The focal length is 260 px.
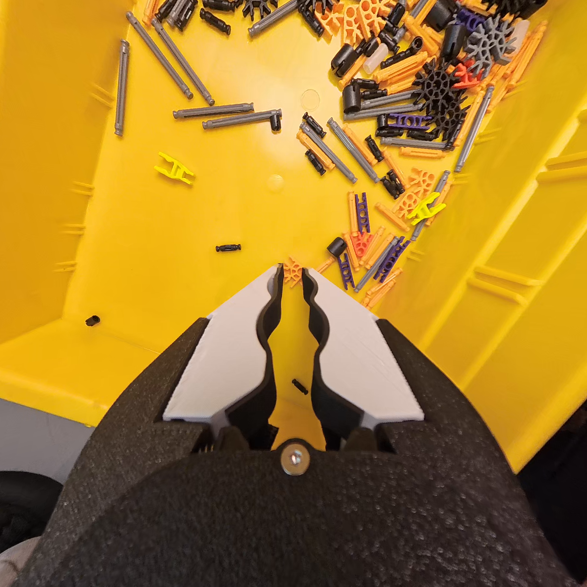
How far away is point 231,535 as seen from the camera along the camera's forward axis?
42 millimetres

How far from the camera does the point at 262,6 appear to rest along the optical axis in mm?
120

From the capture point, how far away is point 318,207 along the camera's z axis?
5.85 inches

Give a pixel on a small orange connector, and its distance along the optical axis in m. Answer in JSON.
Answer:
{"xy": [293, 271], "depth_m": 0.159}

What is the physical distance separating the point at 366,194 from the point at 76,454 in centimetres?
28.1

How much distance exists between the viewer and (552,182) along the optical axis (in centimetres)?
9.7

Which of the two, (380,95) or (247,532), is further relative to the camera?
(380,95)

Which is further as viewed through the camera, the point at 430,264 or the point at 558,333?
the point at 430,264

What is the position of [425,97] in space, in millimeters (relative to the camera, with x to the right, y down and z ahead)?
(67, -100, 130)

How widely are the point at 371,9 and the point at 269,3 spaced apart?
0.159ft

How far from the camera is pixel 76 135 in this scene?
0.123m

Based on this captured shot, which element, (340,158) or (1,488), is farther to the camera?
(1,488)

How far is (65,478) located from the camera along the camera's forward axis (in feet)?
0.664

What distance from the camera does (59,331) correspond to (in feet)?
0.511

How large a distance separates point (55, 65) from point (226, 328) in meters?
0.127

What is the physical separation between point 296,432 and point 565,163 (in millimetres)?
192

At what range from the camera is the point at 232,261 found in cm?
15.7

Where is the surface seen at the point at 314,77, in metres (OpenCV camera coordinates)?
(0.011, -0.110, 0.131)
